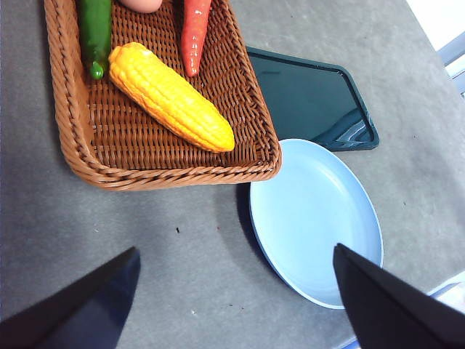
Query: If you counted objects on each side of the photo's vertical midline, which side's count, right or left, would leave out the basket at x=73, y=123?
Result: right
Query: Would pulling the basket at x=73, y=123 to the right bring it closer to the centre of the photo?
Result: yes
